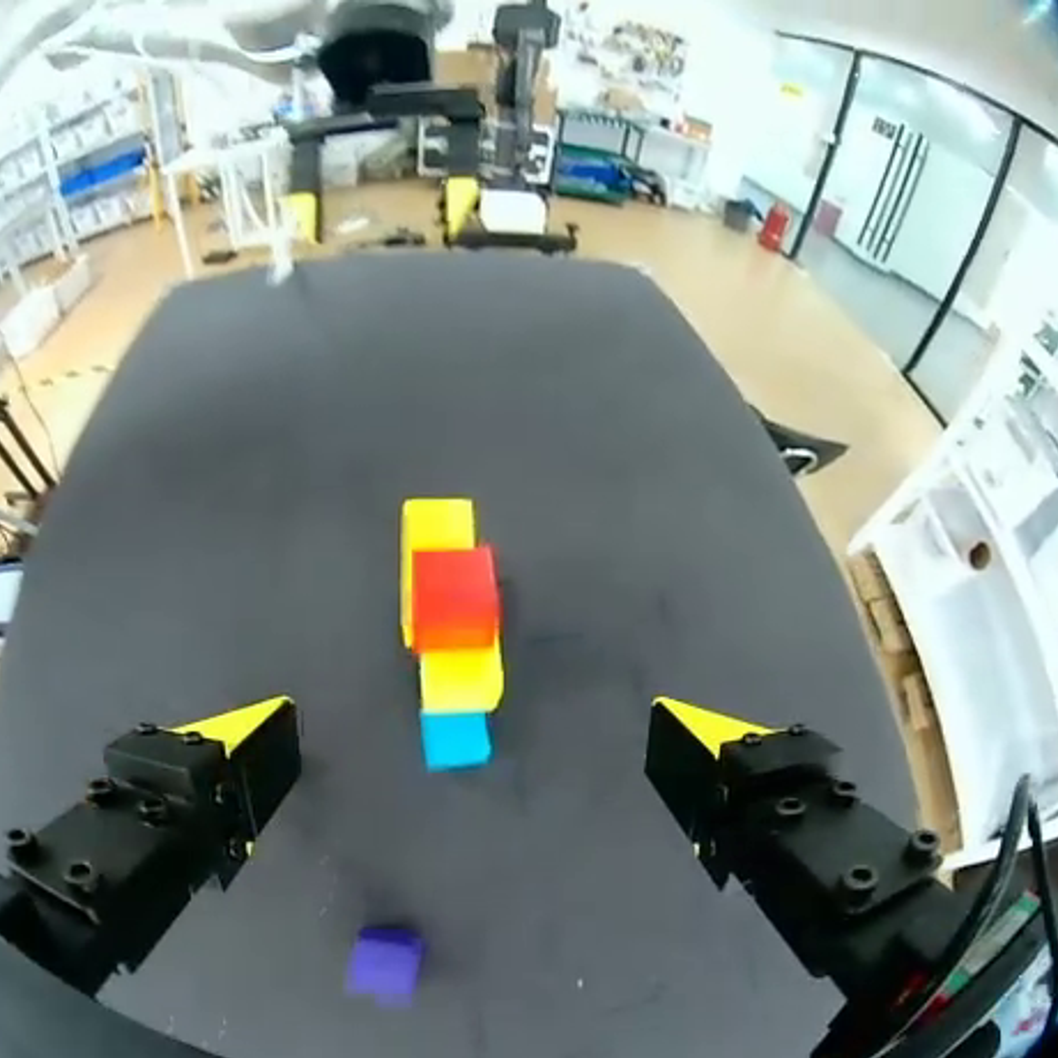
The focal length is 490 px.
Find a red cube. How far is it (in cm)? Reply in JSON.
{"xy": [454, 592], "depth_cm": 16.1}
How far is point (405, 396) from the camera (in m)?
0.395
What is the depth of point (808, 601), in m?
0.305
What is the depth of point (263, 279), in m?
0.521
